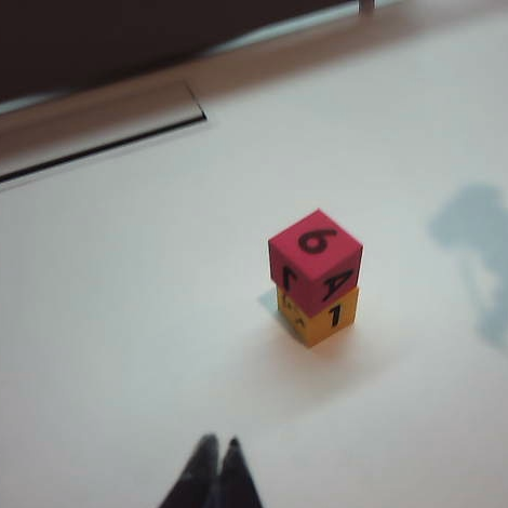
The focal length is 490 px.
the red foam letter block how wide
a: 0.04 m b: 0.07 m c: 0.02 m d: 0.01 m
b
